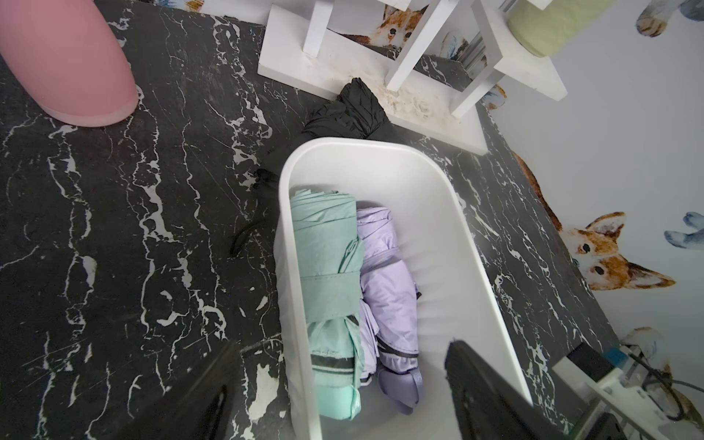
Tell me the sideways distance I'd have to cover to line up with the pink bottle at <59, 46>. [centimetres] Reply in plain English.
Compared with the fingertips, the pink bottle at <59, 46> sits off to the side by 22.2cm left.

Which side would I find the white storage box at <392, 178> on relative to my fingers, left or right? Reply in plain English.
Relative to the gripper, the white storage box at <392, 178> is on the right.

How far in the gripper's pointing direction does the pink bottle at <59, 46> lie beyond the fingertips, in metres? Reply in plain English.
The along-axis distance from the fingertips to the pink bottle at <59, 46> works out to 0.164m.

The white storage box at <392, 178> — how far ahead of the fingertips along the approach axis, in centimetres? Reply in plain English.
The fingertips would draw level with the white storage box at <392, 178> after a forward move of 17.5cm.

